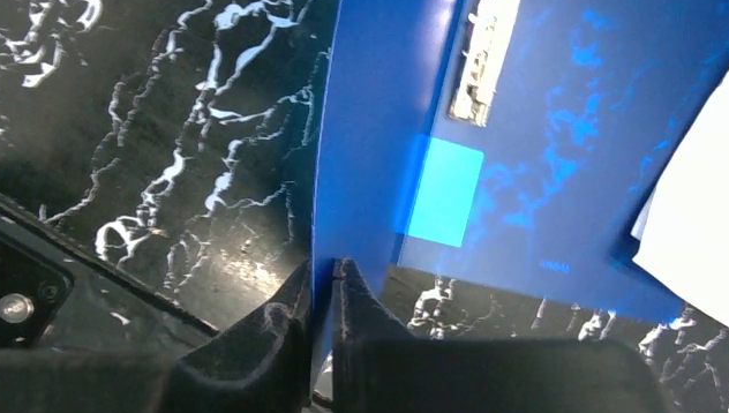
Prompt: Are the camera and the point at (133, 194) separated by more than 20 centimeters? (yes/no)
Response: Yes.

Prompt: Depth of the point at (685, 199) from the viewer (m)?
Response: 0.393 meters.

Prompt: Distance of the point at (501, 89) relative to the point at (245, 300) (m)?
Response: 0.307 meters.

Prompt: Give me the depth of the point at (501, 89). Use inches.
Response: 14.4 inches.

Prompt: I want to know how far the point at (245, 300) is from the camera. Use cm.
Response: 10.5 centimeters.

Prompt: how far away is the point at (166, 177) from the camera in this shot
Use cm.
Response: 33.7 centimeters.

